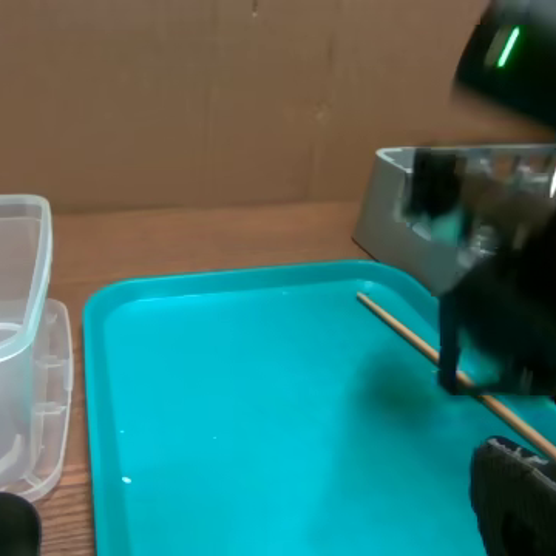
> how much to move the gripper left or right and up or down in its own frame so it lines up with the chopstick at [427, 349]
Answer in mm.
Go 153 mm right and 154 mm down.
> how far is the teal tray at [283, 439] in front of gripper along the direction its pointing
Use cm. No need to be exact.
Around 17 cm to go.
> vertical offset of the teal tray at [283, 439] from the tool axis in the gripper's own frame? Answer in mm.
It's 157 mm down in the gripper's frame.
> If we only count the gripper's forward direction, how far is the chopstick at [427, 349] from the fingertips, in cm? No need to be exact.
Looks like 26 cm.
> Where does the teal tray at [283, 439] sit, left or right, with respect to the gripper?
Pretty sure it's right.
